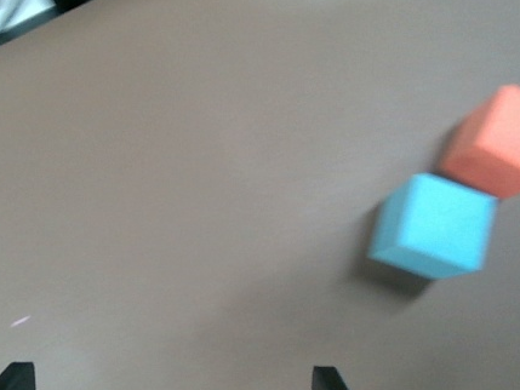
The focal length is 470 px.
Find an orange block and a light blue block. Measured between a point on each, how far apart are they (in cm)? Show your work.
Orange block: at (508, 147), depth ≈ 36.6 cm
Light blue block: at (433, 230), depth ≈ 34.7 cm
Gap in the image plane ≈ 9.5 cm
Depth gap = 36.6 − 34.7 = 1.9 cm
Distance = √(gap in the image plane² + depth gap²) = √(9.5² + 1.9²) = 9.7 cm
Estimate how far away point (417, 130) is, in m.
0.432
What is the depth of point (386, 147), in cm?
42.8
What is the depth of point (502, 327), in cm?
39.0
